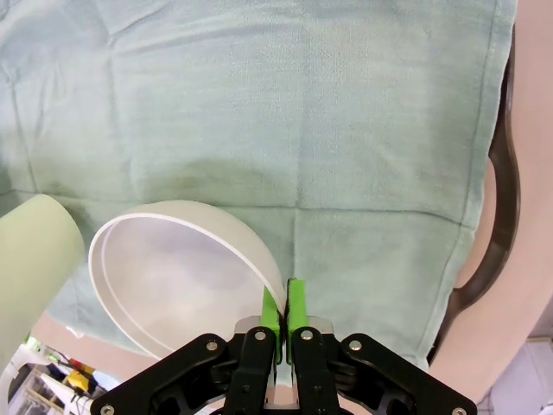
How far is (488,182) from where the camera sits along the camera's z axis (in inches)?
5.51

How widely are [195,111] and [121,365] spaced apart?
0.356 metres

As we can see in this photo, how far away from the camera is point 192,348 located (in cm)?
9.9

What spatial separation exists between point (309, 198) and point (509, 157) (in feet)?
0.342

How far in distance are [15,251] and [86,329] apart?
0.169 m

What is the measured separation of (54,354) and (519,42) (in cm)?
104.8

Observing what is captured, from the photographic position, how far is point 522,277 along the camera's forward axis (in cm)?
17.4

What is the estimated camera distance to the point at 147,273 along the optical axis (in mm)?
176

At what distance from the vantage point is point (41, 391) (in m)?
2.183

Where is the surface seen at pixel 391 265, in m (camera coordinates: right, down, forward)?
(0.070, 0.032, 0.183)

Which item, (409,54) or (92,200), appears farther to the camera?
(92,200)

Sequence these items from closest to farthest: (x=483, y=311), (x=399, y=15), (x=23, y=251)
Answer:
1. (x=399, y=15)
2. (x=23, y=251)
3. (x=483, y=311)

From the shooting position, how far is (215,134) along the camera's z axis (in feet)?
0.535

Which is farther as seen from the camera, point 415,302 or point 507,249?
point 415,302

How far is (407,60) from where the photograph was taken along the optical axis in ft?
0.418

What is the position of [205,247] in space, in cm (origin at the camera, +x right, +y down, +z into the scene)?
(-4.0, 1.9, 17.0)

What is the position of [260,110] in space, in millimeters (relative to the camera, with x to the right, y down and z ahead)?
(-9, -52, 153)

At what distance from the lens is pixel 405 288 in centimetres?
18.8

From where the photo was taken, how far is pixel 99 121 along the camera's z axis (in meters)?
0.172

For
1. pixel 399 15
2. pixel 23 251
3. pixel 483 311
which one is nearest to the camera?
pixel 399 15

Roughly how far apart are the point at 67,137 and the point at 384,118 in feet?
0.664

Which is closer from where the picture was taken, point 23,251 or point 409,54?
point 409,54

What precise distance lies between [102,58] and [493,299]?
30.8cm
